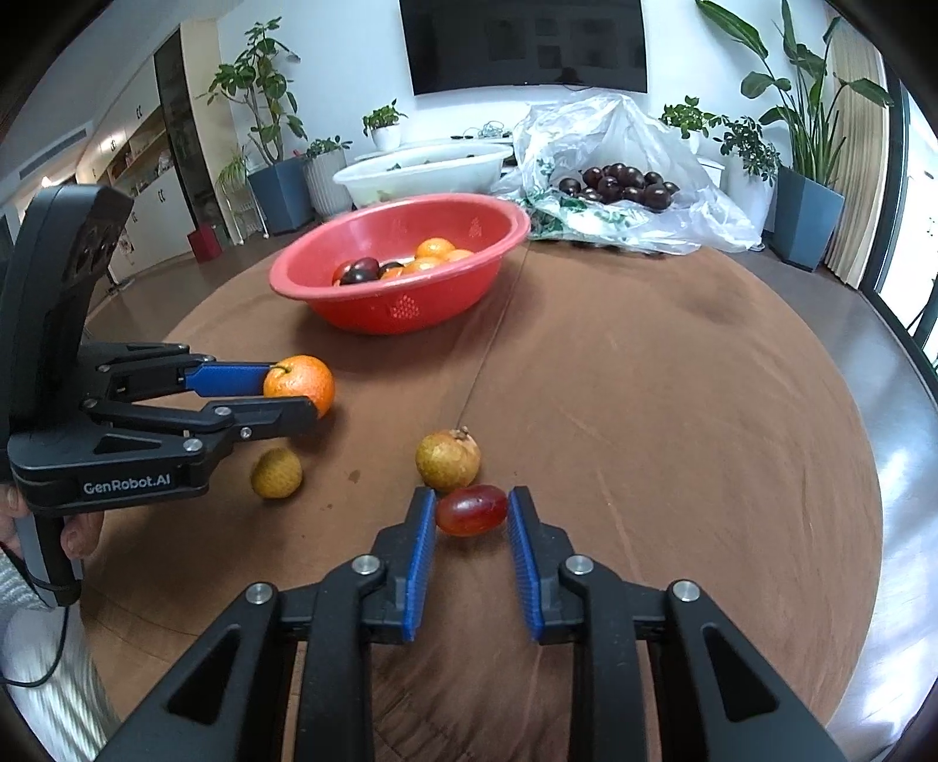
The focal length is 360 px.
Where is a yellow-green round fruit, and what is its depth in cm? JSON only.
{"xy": [448, 459], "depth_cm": 14.2}
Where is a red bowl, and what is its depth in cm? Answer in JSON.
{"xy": [404, 310], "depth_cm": 20.8}
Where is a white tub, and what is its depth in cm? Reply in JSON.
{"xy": [422, 170], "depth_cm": 30.4}
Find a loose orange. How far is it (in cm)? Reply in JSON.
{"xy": [299, 384], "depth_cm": 16.1}
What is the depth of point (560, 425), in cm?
17.6
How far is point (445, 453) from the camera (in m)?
0.142
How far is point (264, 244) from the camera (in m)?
2.138
